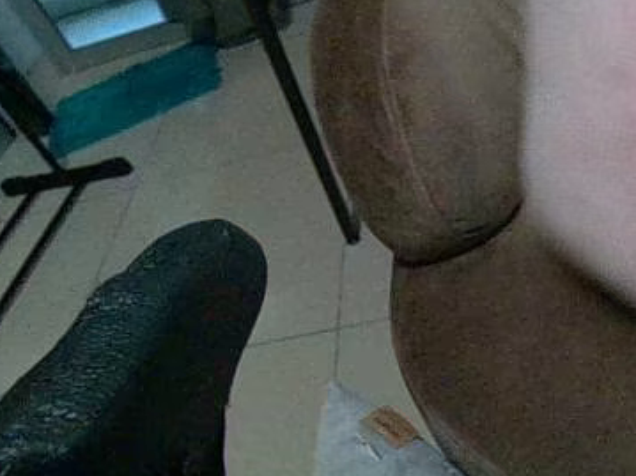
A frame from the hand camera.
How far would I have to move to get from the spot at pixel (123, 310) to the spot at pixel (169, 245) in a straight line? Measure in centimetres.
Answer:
1.6 centimetres.
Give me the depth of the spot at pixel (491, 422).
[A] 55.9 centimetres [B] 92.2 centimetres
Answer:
A
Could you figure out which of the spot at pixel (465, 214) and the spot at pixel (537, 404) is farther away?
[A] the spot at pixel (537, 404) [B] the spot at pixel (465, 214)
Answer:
B
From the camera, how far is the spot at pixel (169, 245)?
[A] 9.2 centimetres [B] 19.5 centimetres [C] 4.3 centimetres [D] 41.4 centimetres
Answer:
A
